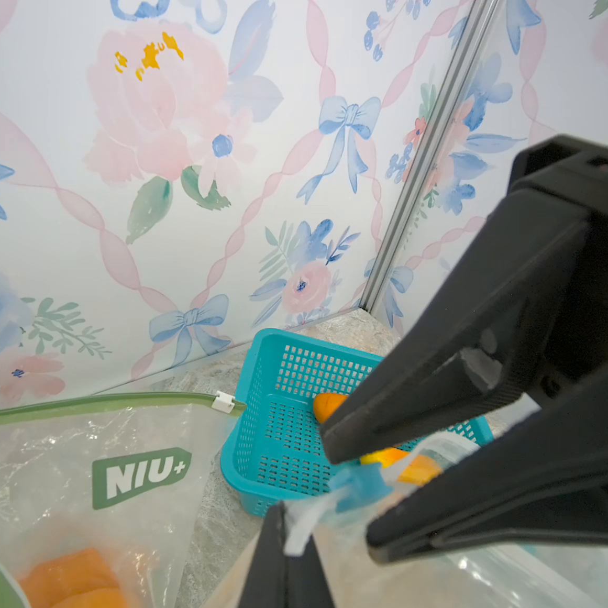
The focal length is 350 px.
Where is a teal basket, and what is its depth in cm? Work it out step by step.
Pixel: (275, 465)
Edges: (253, 515), (320, 341)
Size in pixels = sqrt((320 - 253)^2 + (515 - 341)^2) = 186 px
True size: about 25.6 cm
Depth = focal length * true size / size in pixels = 350 * 25.6 / 186 = 48.2 cm
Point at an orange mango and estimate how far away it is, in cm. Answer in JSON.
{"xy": [100, 605], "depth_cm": 21.6}
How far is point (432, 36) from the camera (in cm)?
59.9
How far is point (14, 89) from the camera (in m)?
0.312
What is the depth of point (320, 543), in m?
0.181
